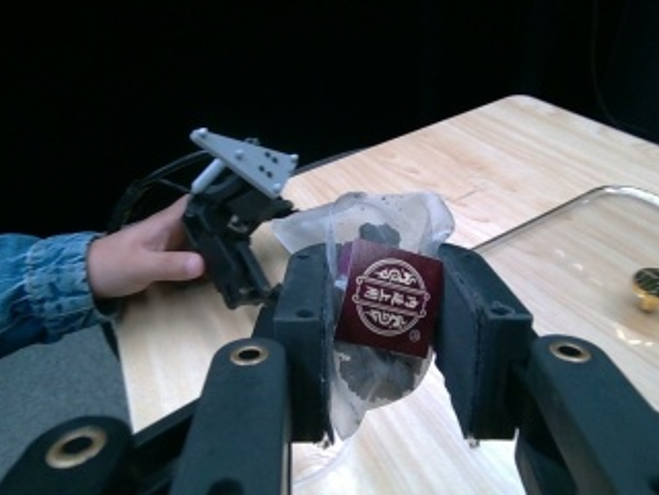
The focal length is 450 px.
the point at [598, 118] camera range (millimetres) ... 1485
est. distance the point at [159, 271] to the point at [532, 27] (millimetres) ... 1417
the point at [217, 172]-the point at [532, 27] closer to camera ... point at [217, 172]
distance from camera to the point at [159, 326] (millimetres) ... 392
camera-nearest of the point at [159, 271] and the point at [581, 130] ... point at [159, 271]
